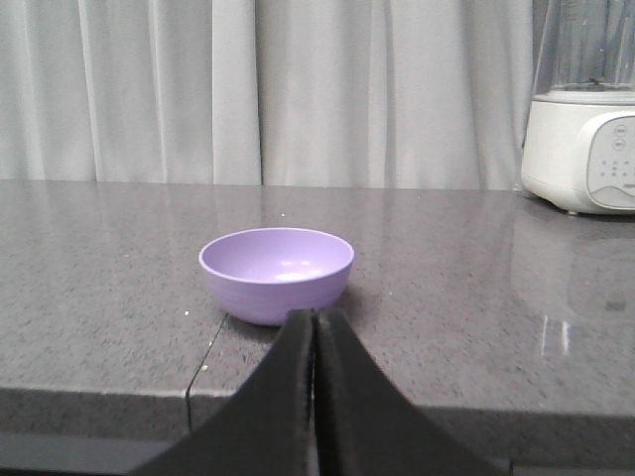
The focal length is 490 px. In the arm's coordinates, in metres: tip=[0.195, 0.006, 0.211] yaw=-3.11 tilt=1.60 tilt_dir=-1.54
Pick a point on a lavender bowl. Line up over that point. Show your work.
Lavender bowl: pixel (265, 273)
Where the gripper would land: below the image
Offset right in the image ≈ -0.039 m
Offset up in the image ≈ 0.328 m
Image right, in the arm's axes = (cos(yaw), sin(yaw)) = (cos(-3.11), sin(-3.11)) = (-1.000, -0.032)
Image up, in the arm's axes = (-sin(yaw), cos(yaw)) = (0.032, -1.000)
Move = offset right × image right + offset up × image up = -0.039 × (-1.000, -0.032) + 0.328 × (0.032, -1.000) = (0.049, -0.327) m
Target = tip + move = (0.195, 0.006) + (0.049, -0.327) = (0.244, -0.321) m
Length of the move = √(0.049² + (-0.327)²) = 0.331 m
Already lined up (within 0.02 m)? 0.331 ≥ 0.02, so no
